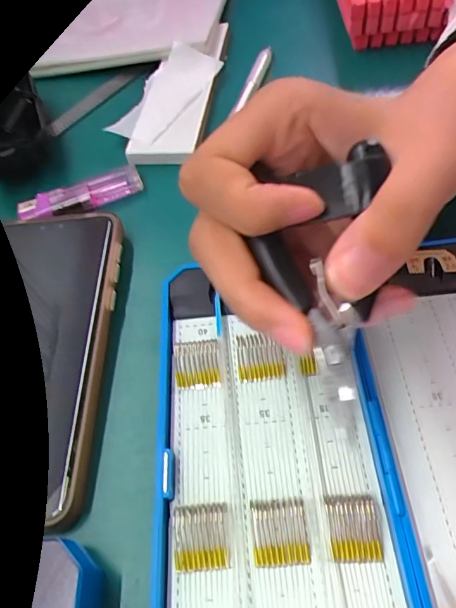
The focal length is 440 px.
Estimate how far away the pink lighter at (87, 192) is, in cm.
27.9
